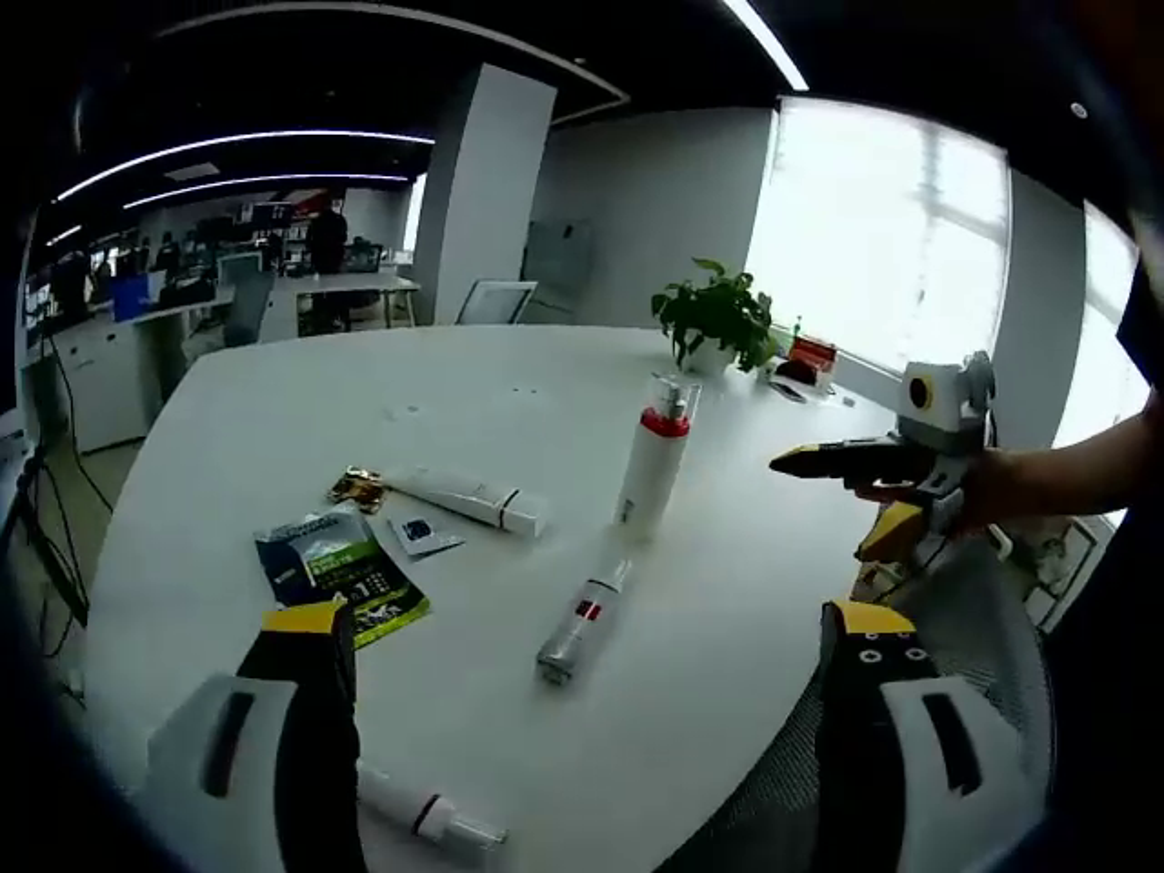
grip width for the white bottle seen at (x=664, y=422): 4.4 cm.
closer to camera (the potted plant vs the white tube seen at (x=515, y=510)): The white tube.
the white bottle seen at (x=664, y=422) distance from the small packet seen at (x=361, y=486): 31.8 cm.
